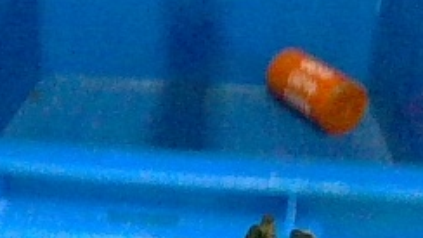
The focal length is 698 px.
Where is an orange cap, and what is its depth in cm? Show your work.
Position in the image: (316, 90)
Edges: (270, 65), (362, 119)
Span in pixels = sqrt((362 - 270)**2 + (119 - 65)**2) = 107 px
Real span ~ 8.7 cm
Distance = focal length * real span / span in pixels = 698 * 8.7 / 107 = 56.8 cm
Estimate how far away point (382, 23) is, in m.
0.571
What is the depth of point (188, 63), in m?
0.620
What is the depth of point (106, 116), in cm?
57.3
